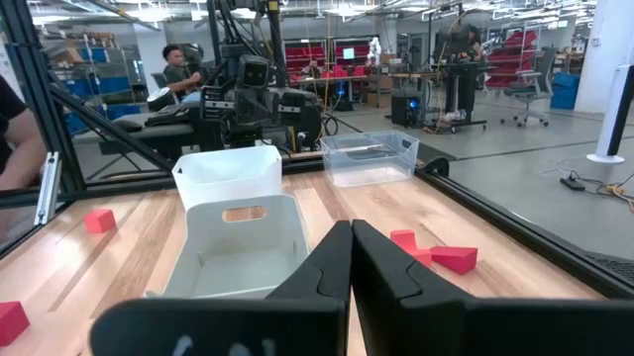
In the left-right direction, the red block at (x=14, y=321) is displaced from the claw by 320 mm left.
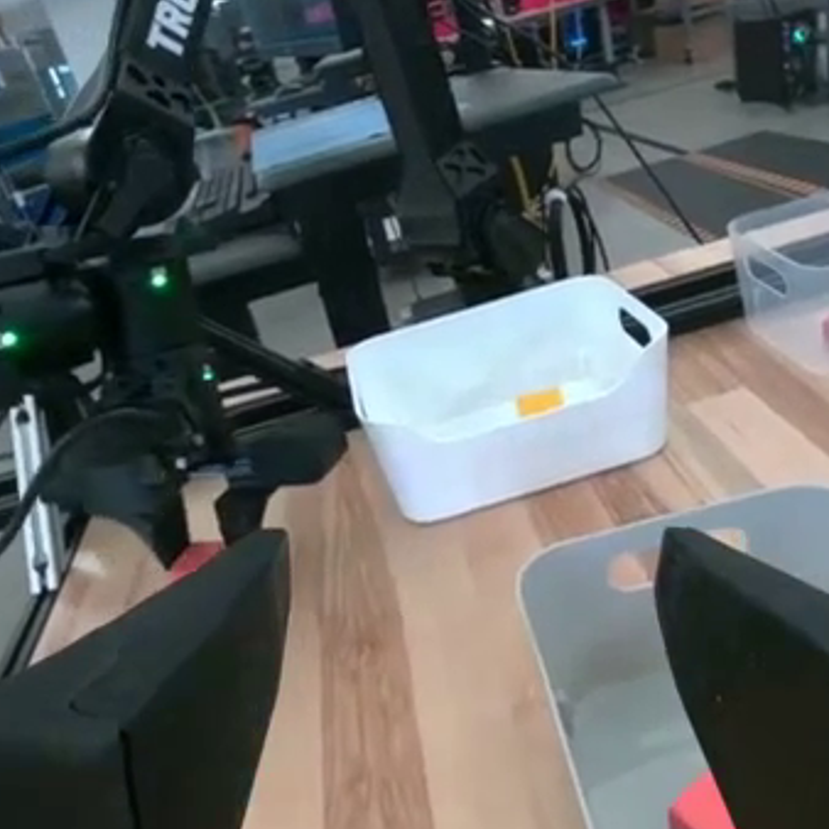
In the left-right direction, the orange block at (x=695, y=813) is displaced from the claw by 86 mm right.
